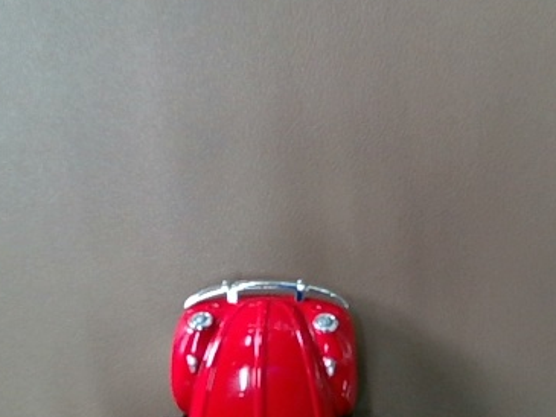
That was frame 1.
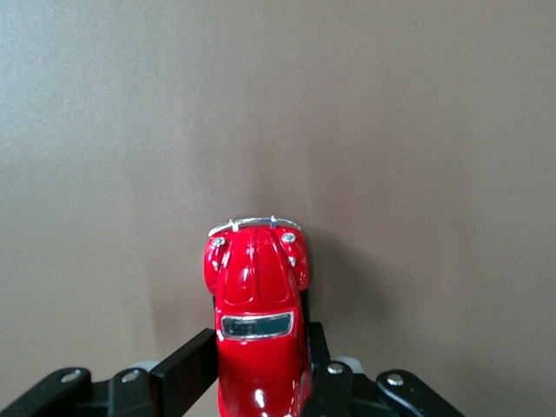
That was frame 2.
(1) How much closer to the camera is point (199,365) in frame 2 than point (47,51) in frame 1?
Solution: 2.7cm
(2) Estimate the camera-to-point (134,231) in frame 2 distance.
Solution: 16.2cm
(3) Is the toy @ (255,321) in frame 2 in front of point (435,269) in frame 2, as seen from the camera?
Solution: yes
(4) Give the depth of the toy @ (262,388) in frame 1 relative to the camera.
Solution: 13.0cm
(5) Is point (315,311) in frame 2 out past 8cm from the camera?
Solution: yes
